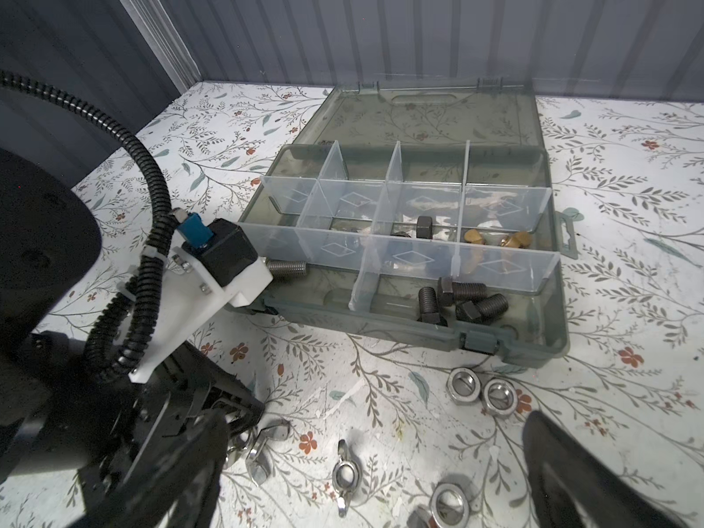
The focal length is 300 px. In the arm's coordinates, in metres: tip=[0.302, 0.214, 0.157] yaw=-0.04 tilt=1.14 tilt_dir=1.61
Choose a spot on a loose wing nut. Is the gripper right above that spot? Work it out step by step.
Loose wing nut: pixel (346, 475)
Going straight down, the gripper lands at: (406, 469)
Error right in the image ≈ -0.043 m
Error up in the image ≈ -0.004 m
Image right, in the arm's axes = (cos(yaw), sin(yaw)) = (cos(-0.04), sin(-0.04)) = (0.999, -0.040)
Image up, in the arm's axes = (-sin(yaw), cos(yaw)) = (0.040, 0.999)
Move = error right × image right + error up × image up = -0.043 × (0.999, -0.040) + (-0.004) × (0.040, 0.999) = (-0.043, -0.002) m
New position = tip + move = (0.302, 0.214) + (-0.043, -0.002) = (0.259, 0.212) m
Length of the move = √((-0.043)² + (-0.002)²) = 0.043 m
Lined up (within 0.02 m)? 0.043 ≥ 0.02, so no
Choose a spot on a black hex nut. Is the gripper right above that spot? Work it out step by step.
Black hex nut: pixel (424, 225)
Going straight down, the gripper lands at: (406, 469)
Error right in the image ≈ 0.034 m
Error up in the image ≈ 0.185 m
Image right, in the arm's axes = (cos(yaw), sin(yaw)) = (cos(-0.04), sin(-0.04)) = (0.999, -0.040)
Image up, in the arm's axes = (-sin(yaw), cos(yaw)) = (0.040, 0.999)
Move = error right × image right + error up × image up = 0.034 × (0.999, -0.040) + 0.185 × (0.040, 0.999) = (0.041, 0.183) m
New position = tip + move = (0.302, 0.214) + (0.041, 0.183) = (0.343, 0.397) m
Length of the move = √(0.041² + 0.183²) = 0.188 m
Lined up (within 0.02 m)? 0.188 ≥ 0.02, so no
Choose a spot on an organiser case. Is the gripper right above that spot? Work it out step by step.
Organiser case: pixel (559, 329)
Going straight down, the gripper lands at: (406, 469)
Error right in the image ≈ 0.114 m
Error up in the image ≈ 0.070 m
Image right, in the arm's axes = (cos(yaw), sin(yaw)) = (cos(-0.04), sin(-0.04)) = (0.999, -0.040)
Image up, in the arm's axes = (-sin(yaw), cos(yaw)) = (0.040, 0.999)
Move = error right × image right + error up × image up = 0.114 × (0.999, -0.040) + 0.070 × (0.040, 0.999) = (0.117, 0.065) m
New position = tip + move = (0.302, 0.214) + (0.117, 0.065) = (0.419, 0.279) m
Length of the move = √(0.117² + 0.065²) = 0.134 m
Lined up (within 0.02 m)? 0.134 ≥ 0.02, so no
